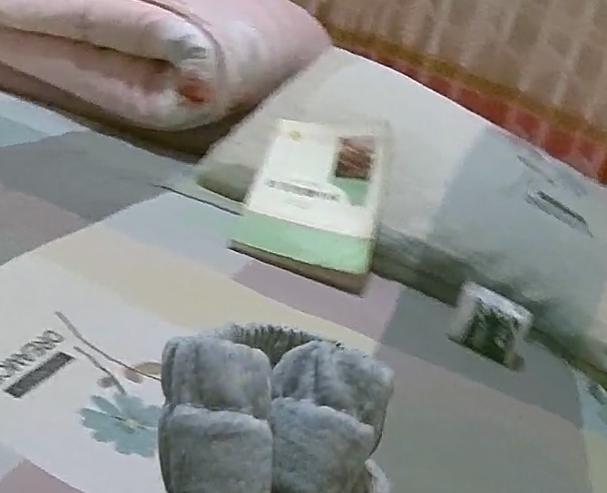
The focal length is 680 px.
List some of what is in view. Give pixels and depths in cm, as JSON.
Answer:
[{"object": "pillow", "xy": [530, 221], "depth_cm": 83.8}]

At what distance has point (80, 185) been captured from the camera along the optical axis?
83.2cm

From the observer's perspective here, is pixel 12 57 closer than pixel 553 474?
No

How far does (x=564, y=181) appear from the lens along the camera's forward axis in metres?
0.902

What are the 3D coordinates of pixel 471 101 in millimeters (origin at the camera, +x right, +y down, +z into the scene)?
(610, -536, 2389)

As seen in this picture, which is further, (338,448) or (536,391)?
(536,391)

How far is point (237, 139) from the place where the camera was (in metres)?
0.968

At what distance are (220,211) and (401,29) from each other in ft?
5.668

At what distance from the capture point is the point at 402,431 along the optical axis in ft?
1.785

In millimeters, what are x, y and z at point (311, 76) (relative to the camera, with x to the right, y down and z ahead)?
(14, -265, 1031)

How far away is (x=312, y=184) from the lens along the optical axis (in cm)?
85.5

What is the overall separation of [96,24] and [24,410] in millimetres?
786

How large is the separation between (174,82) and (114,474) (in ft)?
2.460

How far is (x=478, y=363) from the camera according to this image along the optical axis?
2.324 feet

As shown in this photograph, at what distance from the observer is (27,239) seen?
0.648 m

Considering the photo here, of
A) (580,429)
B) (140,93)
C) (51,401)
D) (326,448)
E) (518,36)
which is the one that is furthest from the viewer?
(518,36)

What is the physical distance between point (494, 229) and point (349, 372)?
2.506 feet

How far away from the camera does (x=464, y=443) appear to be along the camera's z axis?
0.555m
